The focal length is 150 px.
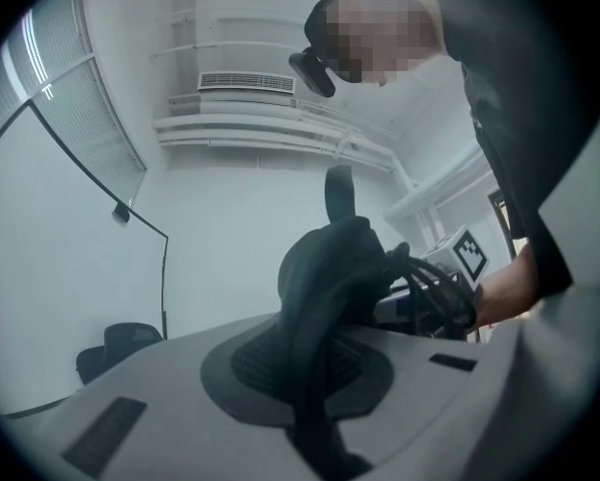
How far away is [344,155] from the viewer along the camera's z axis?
1.710 metres

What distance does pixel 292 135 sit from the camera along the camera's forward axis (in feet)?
4.689

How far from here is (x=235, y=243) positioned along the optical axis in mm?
1285

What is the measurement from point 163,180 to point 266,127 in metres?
1.319

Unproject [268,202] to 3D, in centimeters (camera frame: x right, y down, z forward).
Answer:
(-32.2, -39.4, 151.8)

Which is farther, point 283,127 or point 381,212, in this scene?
point 381,212

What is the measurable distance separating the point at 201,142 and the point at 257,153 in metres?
0.709

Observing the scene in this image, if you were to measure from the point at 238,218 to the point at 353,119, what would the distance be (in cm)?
190.3

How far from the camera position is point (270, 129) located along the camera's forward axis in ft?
4.554

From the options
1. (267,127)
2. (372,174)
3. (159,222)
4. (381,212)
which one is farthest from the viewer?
(372,174)

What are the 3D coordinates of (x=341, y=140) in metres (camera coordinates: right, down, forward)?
(0.488, -1.153, 1.529)

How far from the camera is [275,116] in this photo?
1.236m

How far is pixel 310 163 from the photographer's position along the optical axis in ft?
6.219

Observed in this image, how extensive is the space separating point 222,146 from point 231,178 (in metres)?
0.622

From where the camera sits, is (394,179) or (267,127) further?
(394,179)

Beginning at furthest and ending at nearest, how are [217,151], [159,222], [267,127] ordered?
[217,151] > [267,127] > [159,222]

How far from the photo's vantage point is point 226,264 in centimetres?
120.2

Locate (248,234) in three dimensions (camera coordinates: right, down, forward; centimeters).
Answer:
(-47.3, -5.1, 134.3)

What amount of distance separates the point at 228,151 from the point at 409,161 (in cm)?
249.7

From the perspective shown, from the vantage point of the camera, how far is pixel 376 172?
2259mm

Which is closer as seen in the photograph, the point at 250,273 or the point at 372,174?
the point at 250,273

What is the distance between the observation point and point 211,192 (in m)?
1.387

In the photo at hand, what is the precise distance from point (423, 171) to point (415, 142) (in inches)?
18.93
